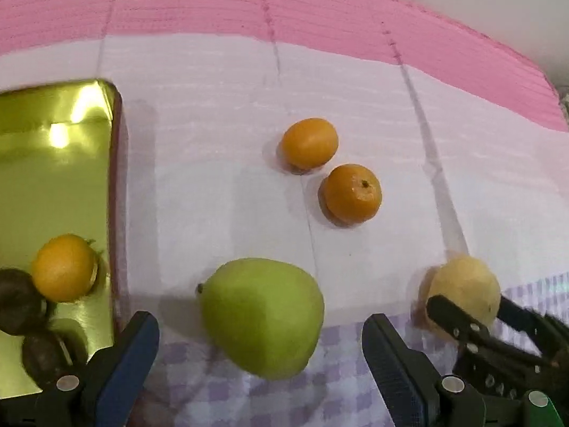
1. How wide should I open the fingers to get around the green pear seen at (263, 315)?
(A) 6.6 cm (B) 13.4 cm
(A)
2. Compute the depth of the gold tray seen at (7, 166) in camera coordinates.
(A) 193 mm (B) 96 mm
(A)
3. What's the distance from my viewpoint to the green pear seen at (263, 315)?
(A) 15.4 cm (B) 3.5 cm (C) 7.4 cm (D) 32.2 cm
(A)
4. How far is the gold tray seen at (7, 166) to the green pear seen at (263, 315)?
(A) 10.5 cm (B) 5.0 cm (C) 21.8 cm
(C)
